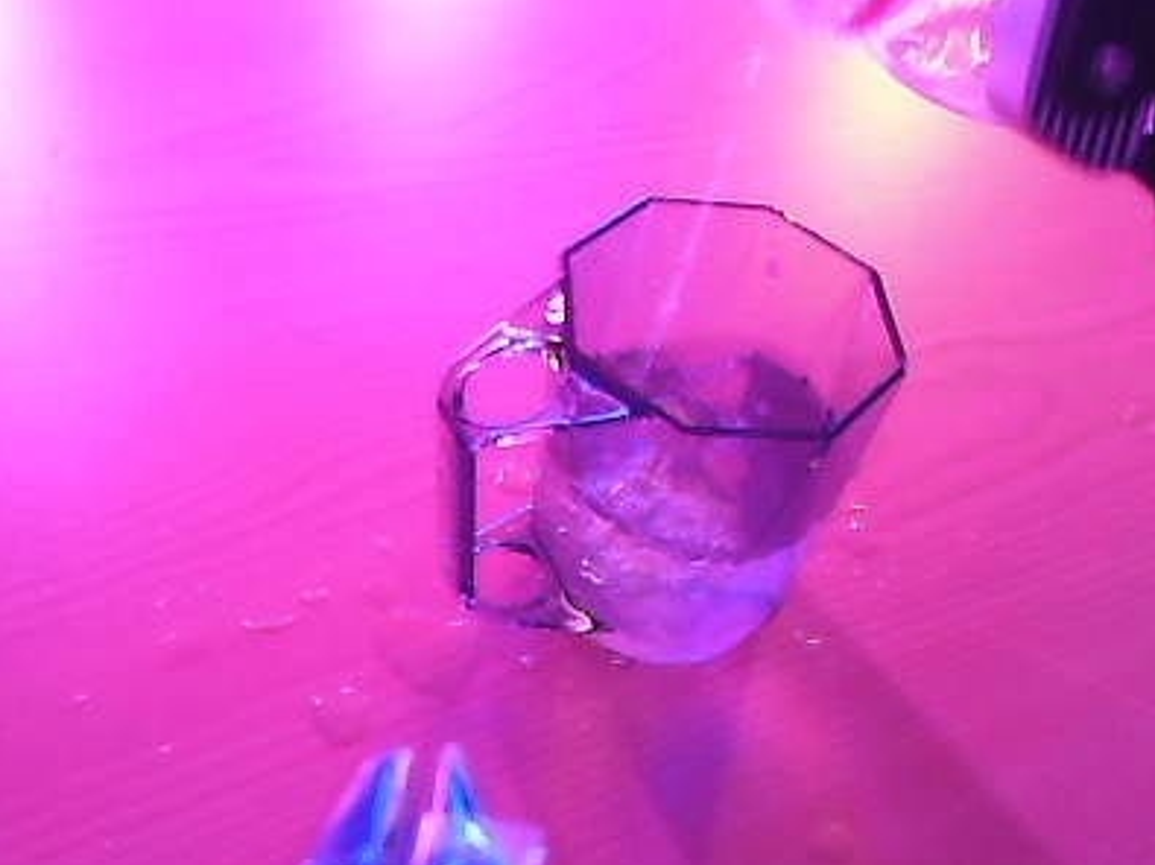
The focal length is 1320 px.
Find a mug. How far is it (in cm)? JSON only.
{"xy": [691, 466], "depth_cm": 28.4}
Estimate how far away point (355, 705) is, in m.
0.331
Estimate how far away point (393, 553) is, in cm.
36.6
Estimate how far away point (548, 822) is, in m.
0.315
